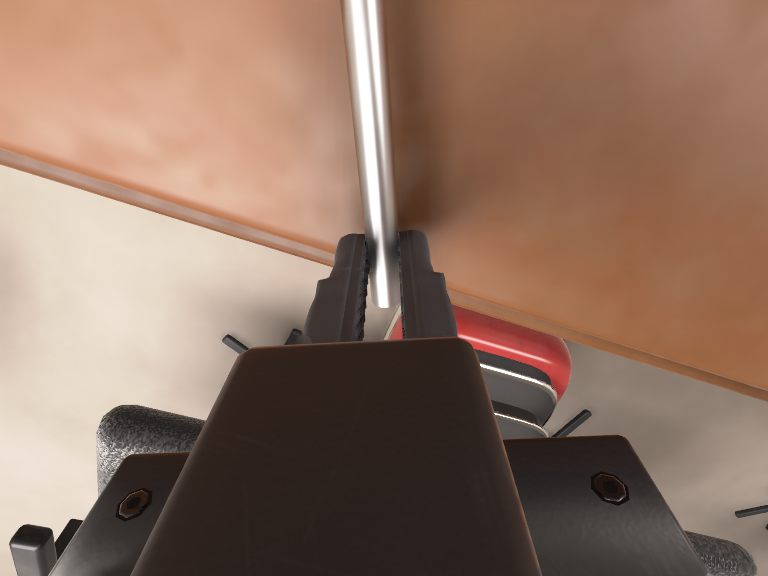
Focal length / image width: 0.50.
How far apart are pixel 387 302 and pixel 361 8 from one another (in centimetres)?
10.4

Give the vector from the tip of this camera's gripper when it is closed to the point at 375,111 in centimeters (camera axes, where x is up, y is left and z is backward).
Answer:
(4.2, 0.3, 3.8)

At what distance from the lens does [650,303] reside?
0.206 metres

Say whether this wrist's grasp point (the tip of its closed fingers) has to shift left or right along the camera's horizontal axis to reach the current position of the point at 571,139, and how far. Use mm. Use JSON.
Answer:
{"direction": "right", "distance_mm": 78}

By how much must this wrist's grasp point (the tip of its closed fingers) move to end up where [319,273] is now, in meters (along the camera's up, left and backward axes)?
(0.023, 0.174, -0.901)

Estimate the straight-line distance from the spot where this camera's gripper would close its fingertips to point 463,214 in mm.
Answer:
43

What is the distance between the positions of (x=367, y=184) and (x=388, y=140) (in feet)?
0.055

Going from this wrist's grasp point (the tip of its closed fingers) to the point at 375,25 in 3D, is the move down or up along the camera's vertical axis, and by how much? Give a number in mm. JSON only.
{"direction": "up", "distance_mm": 63}

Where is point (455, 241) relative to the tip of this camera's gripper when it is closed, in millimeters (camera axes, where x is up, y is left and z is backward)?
(6, -34, -20)

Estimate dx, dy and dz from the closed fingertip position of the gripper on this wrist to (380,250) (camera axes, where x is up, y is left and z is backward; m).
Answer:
(-0.001, 0.001, 0.011)

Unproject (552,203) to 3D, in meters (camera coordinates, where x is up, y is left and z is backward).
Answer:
(0.038, -0.076, -0.178)

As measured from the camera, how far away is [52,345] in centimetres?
120.7

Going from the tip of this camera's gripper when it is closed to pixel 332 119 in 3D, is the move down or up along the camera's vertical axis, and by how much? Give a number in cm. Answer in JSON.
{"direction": "up", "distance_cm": 5.2}

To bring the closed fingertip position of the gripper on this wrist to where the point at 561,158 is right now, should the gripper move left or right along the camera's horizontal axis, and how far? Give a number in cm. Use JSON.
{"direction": "right", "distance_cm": 7.6}

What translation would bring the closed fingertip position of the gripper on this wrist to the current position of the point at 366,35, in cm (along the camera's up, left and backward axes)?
(6.0, 0.5, 4.9)

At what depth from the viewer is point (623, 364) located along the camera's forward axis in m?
1.228

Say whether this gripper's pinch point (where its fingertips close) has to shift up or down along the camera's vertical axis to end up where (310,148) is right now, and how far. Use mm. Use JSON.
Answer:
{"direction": "up", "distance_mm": 43}

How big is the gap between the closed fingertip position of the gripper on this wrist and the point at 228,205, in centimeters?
7.5

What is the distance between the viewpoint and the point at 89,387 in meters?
1.298
